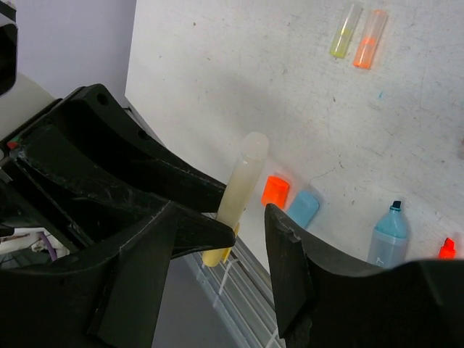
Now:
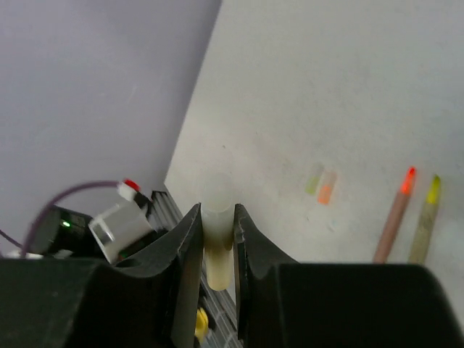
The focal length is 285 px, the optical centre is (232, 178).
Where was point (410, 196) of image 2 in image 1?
out of view
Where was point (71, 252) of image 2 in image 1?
out of view
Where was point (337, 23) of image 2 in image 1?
out of view
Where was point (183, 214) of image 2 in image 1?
[153, 129]
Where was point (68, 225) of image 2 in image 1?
moved
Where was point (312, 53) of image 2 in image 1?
out of view
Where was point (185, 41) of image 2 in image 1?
out of view
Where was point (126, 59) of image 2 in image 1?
out of view
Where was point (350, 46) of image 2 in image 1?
out of view
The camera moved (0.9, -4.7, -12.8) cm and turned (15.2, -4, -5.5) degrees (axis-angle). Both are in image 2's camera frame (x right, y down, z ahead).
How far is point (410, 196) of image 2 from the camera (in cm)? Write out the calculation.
Match in image 1: out of view, so can't triangulate
Depth by eye ≈ 27.3 cm
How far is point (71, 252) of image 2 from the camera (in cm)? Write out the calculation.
Match in image 1: out of view, so can't triangulate
Depth by eye ≈ 32.7 cm
